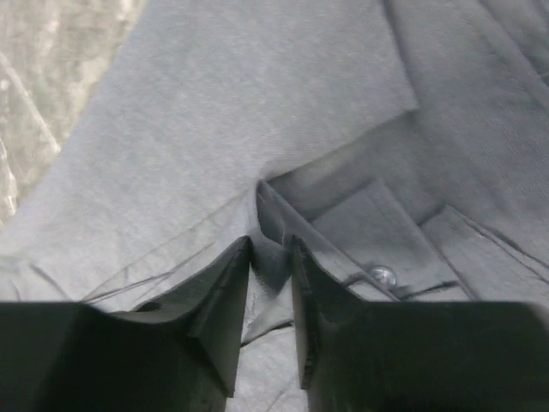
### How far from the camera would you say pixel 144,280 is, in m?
~0.223 meters

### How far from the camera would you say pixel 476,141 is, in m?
~0.120 meters

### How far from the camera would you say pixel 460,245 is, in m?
~0.136 meters

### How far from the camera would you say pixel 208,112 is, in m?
~0.155 meters

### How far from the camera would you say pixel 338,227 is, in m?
~0.149 meters

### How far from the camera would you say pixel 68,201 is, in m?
~0.217 meters

